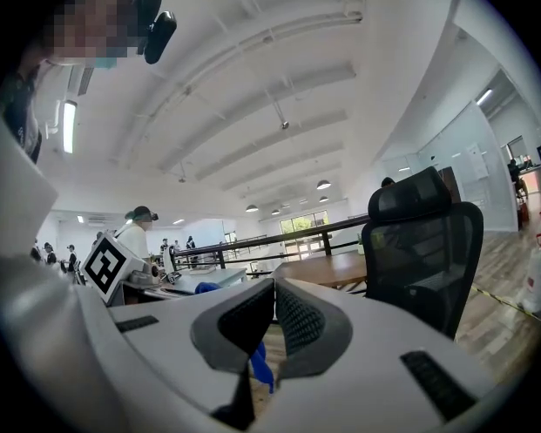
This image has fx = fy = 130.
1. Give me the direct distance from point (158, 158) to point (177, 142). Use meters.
It comes to 0.840m.
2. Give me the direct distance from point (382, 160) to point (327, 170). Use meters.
It comes to 2.646m.
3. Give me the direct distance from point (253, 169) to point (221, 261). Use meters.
It comes to 4.035m.
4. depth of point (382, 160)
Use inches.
The depth is 111.8in.
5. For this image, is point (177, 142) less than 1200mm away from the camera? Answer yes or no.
No.
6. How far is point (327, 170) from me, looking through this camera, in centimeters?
Around 537.1cm.
